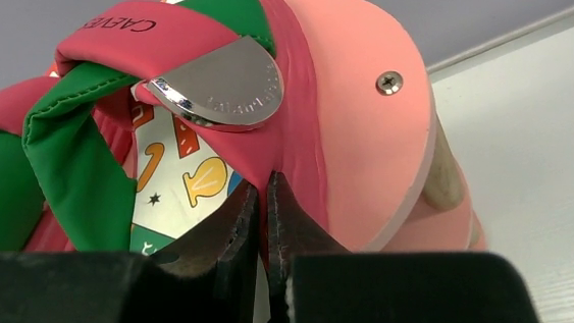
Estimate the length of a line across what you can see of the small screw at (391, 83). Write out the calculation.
True size ≈ 1.1 cm
Opposite edges: (376, 83), (402, 83)
Size in pixels = 402 − 376 = 26 px
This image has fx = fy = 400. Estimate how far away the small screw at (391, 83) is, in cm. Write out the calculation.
Distance from the camera = focal length × true size / size in pixels = 400 × 1.1 / 26 = 16.9 cm
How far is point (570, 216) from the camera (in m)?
0.432
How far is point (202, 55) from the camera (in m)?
0.141
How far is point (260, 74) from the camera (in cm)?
14.8
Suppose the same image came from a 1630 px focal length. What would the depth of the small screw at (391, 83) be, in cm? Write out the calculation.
Distance from the camera = focal length × true size / size in pixels = 1630 × 1.1 / 26 = 69.0 cm
